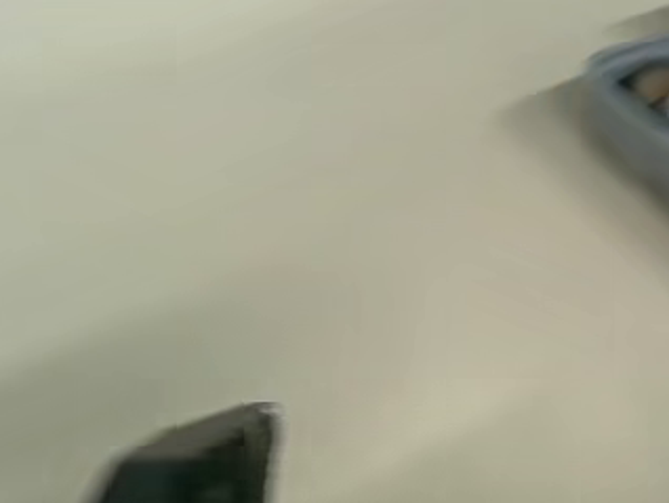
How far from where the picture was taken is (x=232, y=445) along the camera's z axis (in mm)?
86

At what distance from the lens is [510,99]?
0.908 feet

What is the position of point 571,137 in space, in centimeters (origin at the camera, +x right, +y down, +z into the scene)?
(7.5, -3.6, 26.2)

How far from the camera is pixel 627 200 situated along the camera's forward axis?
0.785 ft

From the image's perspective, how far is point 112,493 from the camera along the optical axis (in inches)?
2.88

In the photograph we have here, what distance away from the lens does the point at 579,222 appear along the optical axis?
0.764 ft

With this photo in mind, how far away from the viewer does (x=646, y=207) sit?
238 mm

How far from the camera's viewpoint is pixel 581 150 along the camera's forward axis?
0.26m

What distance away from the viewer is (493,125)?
266 millimetres

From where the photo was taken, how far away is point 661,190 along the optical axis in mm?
239
